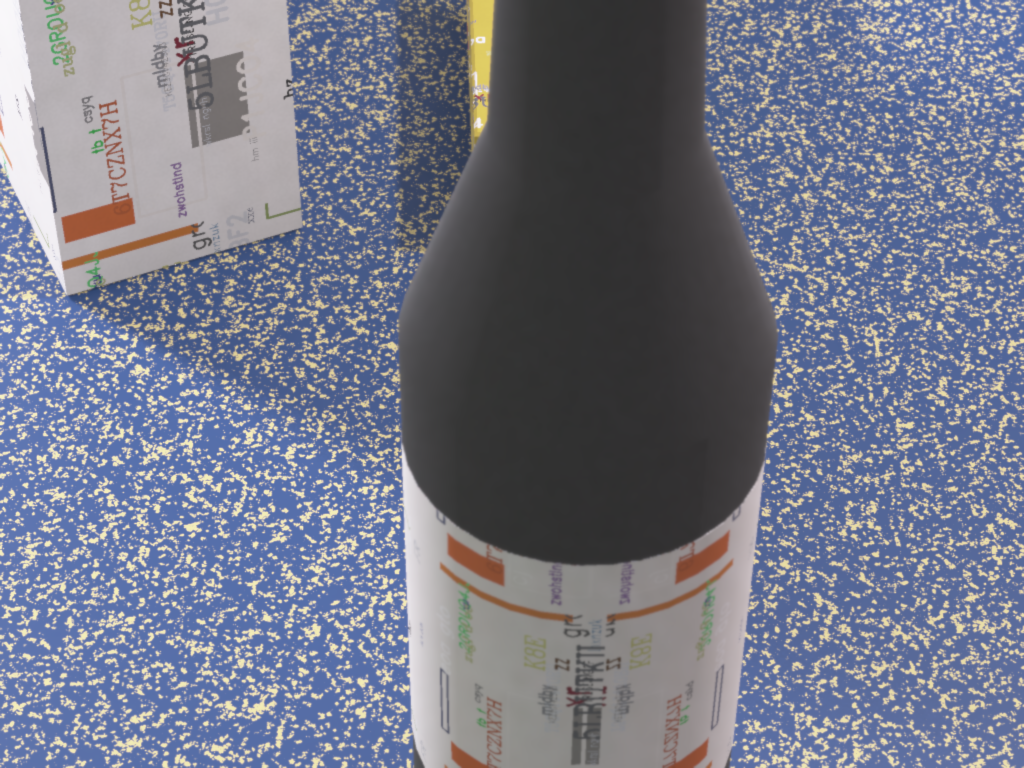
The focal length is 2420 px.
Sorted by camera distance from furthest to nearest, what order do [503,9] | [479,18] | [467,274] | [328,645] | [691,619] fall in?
[479,18], [328,645], [691,619], [467,274], [503,9]

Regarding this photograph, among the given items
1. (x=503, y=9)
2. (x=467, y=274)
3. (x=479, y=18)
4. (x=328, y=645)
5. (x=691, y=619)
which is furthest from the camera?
(x=479, y=18)

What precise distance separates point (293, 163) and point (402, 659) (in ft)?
0.471

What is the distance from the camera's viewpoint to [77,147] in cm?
56.4

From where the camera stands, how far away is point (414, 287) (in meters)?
0.378

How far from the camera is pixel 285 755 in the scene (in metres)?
0.493

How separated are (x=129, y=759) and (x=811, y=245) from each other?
221 mm

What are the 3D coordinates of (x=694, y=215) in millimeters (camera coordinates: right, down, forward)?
(27, -24, 352)

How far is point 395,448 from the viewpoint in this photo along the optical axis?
55.6 cm

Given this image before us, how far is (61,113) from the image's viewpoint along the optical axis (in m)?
0.556

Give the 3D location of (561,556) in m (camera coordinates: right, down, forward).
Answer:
(0.008, 0.027, 0.377)

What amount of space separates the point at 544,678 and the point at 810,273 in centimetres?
22.7

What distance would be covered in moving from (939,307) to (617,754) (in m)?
0.215

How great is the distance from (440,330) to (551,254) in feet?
0.086

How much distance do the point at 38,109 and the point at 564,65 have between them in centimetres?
25.1

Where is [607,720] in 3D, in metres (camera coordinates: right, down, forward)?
(0.016, 0.056, 0.405)

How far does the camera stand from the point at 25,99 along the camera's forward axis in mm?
562

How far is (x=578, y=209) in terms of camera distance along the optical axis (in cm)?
34.5

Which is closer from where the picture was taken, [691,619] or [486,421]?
[486,421]

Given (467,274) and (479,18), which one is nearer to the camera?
(467,274)

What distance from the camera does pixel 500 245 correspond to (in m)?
0.353

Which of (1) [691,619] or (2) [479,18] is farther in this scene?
(2) [479,18]

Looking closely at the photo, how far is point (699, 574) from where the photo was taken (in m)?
0.388
